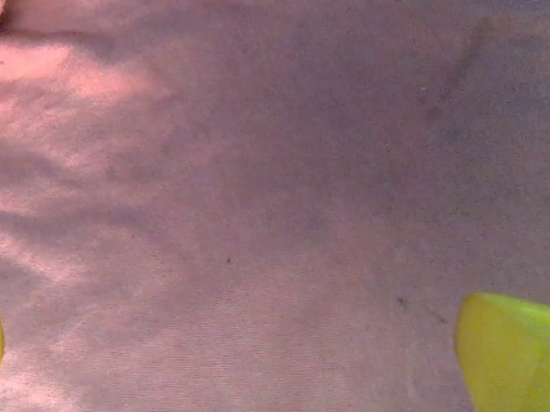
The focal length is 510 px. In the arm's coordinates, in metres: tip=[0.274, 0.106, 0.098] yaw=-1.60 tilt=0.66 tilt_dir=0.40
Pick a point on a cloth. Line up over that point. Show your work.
Cloth: pixel (295, 142)
Where the gripper would land: (305, 265)
Offset right in the image ≈ -0.002 m
Offset up in the image ≈ 0.043 m
Image right, in the arm's axes = (cos(yaw), sin(yaw)) = (cos(-1.60), sin(-1.60)) = (-0.029, -1.000)
Image up, in the arm's axes = (-sin(yaw), cos(yaw)) = (1.000, -0.029)
Move = offset right × image right + offset up × image up = -0.002 × (-0.029, -1.000) + 0.043 × (1.000, -0.029) = (0.043, 0.001) m
Target = tip + move = (0.274, 0.106) + (0.043, 0.001) = (0.317, 0.107) m
Distance to move = √(0.043² + 0.001²) = 0.043 m
Lined up before the move (within 0.02 m)? 0.043 ≥ 0.02, so no
